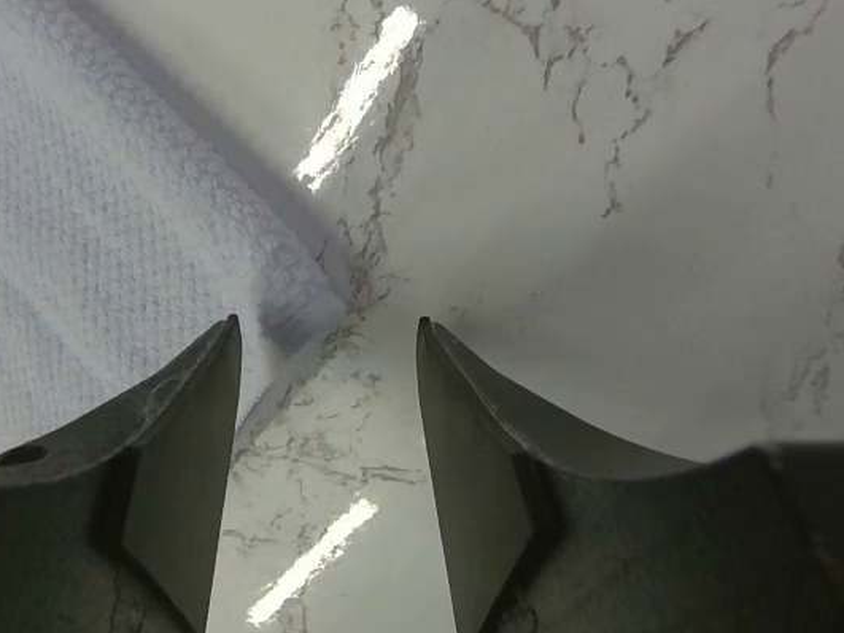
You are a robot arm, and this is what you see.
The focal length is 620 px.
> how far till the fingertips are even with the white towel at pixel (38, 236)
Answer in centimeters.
5.2 centimeters
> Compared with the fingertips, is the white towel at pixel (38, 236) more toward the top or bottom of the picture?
top
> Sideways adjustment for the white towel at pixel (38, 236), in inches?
left: 3.6 inches
